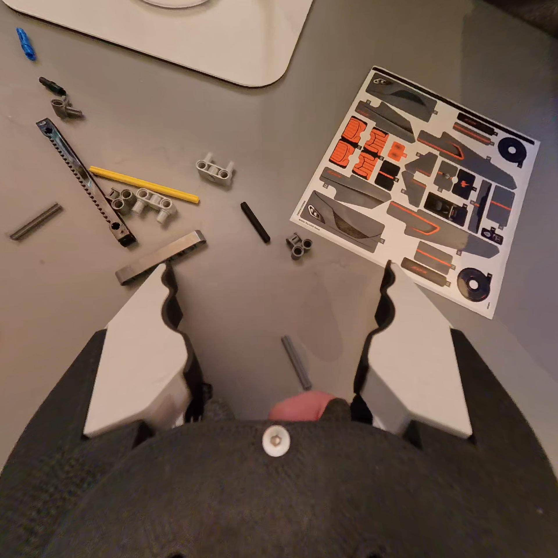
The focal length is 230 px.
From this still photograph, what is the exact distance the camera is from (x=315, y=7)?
0.205 m

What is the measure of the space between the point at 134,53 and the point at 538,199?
330 mm

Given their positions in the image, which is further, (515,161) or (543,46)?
(543,46)

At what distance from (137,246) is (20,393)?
3.86 inches

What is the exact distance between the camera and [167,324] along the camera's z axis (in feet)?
0.275

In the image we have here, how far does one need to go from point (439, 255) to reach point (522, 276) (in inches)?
2.44

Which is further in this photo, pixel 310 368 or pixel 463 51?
pixel 463 51

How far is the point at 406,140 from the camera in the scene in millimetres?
183

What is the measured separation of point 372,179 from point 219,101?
12.9 cm

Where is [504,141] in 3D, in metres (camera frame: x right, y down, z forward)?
(0.184, -0.112, 0.191)

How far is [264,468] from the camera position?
0.149ft

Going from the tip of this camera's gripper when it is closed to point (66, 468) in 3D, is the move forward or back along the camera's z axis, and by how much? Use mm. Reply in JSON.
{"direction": "back", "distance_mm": 104}

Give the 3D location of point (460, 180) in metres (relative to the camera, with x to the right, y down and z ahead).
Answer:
(0.139, -0.076, 0.180)

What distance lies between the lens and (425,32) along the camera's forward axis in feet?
0.689

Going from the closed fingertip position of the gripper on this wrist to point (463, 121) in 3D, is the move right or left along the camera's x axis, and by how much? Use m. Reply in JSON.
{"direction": "right", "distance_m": 0.151}

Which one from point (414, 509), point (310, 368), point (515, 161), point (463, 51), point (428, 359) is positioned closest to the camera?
point (414, 509)

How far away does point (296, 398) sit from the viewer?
13.7 cm

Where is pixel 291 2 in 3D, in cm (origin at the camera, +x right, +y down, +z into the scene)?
(1.1, -23.5, 19.9)

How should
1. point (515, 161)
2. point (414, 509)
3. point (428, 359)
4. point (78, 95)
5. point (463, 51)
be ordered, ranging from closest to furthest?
1. point (414, 509)
2. point (428, 359)
3. point (78, 95)
4. point (515, 161)
5. point (463, 51)

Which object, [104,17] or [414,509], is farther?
[104,17]

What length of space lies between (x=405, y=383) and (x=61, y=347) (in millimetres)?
171

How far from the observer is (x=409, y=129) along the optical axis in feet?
0.610

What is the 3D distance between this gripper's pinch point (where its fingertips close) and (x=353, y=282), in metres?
0.052

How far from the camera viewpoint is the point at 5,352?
0.129 metres

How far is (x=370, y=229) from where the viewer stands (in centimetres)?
16.5

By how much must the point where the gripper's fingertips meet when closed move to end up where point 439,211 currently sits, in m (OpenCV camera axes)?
(0.118, -0.035, 0.020)
